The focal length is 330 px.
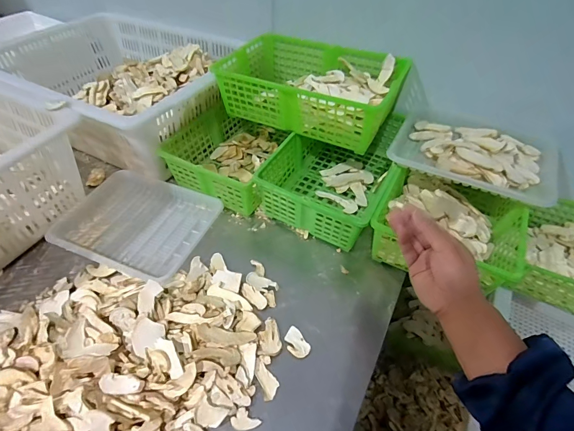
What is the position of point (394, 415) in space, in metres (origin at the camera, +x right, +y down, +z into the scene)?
(0.290, 0.537, 0.883)

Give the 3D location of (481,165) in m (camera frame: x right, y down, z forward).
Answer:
(0.324, -0.084, 0.549)

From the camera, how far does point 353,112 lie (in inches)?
21.78

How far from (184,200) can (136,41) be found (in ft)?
1.942

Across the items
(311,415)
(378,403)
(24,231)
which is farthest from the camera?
(378,403)

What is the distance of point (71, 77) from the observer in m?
0.918

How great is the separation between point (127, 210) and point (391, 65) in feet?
1.990

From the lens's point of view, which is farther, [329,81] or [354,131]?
[329,81]

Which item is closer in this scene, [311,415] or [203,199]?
[311,415]

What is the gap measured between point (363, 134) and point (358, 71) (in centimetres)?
17.6

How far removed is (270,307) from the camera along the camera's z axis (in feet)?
1.728

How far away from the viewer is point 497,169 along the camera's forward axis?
0.540 metres

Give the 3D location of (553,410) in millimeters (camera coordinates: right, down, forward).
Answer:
(253, 184, 312)

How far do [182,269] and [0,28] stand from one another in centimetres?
113.2

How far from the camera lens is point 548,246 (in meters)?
0.685

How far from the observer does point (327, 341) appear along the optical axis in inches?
19.25

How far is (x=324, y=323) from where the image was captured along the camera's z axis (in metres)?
0.507

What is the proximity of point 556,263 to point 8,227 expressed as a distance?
3.310 feet

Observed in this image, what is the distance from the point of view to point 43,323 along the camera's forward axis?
0.474m

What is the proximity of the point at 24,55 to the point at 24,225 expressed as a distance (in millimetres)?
532

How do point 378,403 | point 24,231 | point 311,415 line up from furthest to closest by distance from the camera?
1. point 378,403
2. point 24,231
3. point 311,415

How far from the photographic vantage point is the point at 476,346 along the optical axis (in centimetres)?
35.4

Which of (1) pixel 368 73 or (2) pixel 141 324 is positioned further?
(1) pixel 368 73
